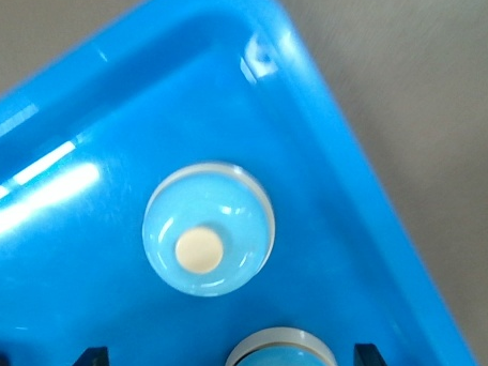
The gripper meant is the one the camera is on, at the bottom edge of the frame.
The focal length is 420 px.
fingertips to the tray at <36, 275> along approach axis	6.0 cm
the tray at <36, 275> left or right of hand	left
